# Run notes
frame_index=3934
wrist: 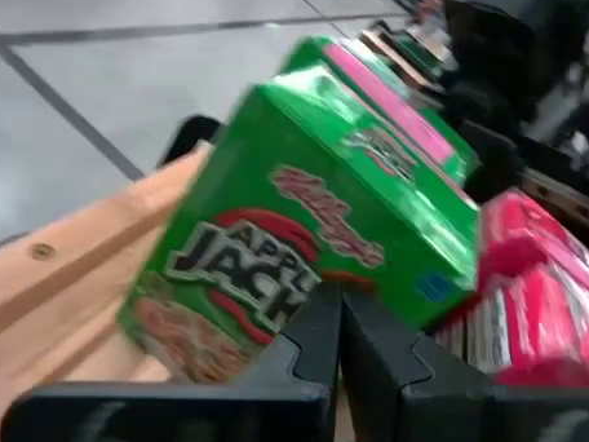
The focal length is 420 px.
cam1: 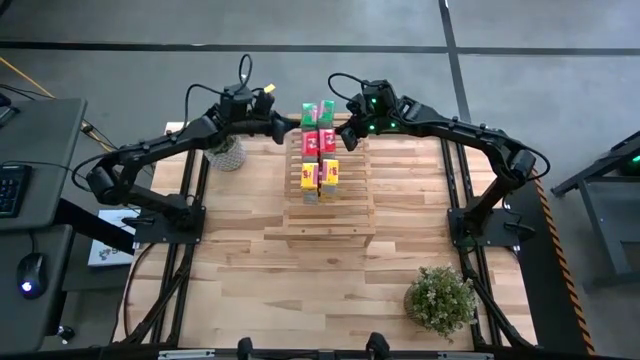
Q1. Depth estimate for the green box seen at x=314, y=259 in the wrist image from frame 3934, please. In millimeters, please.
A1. Estimated at 107 millimetres.

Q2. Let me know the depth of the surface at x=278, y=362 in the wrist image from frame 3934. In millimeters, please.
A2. Roughly 63 millimetres from the viewpoint.

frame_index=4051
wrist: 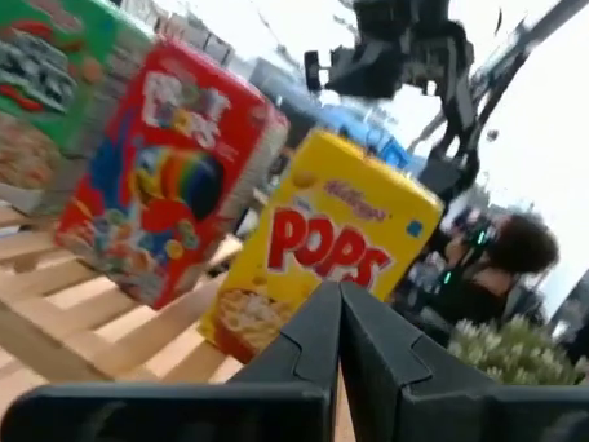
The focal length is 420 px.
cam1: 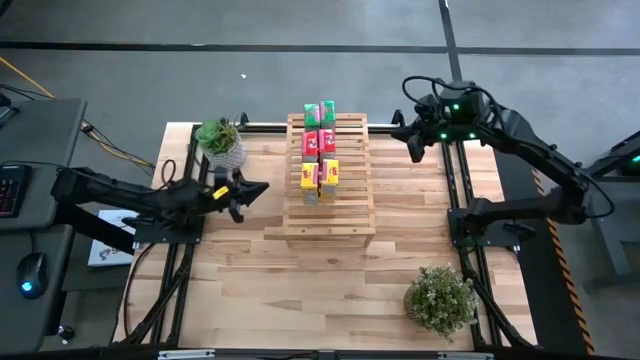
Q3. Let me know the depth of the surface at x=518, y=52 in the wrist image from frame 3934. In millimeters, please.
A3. The surface at x=518, y=52 in the wrist image from frame 3934 sits about 199 millimetres away.

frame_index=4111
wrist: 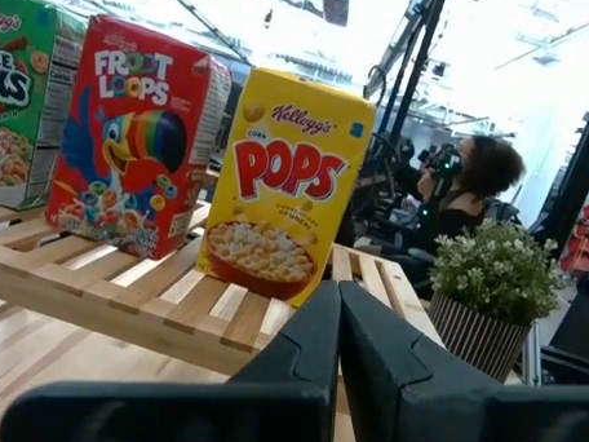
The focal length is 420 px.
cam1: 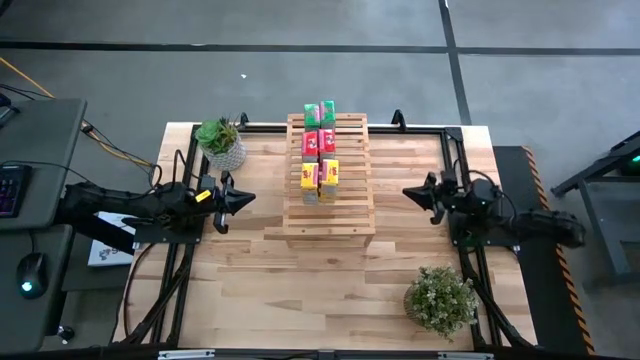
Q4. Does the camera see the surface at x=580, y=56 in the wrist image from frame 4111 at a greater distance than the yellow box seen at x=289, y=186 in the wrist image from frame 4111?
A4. Yes.

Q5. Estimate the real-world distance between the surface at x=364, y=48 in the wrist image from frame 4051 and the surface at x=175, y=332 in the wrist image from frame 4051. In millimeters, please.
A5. roughly 392 millimetres

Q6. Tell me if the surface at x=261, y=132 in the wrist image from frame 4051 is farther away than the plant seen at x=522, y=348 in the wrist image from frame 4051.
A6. No.

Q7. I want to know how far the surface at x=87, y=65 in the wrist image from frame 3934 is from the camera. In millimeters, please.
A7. It's roughly 1939 millimetres from the lens.

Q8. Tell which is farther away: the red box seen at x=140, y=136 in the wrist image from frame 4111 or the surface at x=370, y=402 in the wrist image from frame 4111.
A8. The red box seen at x=140, y=136 in the wrist image from frame 4111 is further away.

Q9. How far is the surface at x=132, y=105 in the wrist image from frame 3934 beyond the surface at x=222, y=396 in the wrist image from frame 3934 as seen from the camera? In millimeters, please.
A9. Roughly 1900 millimetres.

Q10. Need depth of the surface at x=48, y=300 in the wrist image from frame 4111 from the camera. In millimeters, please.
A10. Maybe 197 millimetres.

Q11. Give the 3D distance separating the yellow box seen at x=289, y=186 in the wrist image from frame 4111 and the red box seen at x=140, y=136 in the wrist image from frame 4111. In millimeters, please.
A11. Just about 85 millimetres.

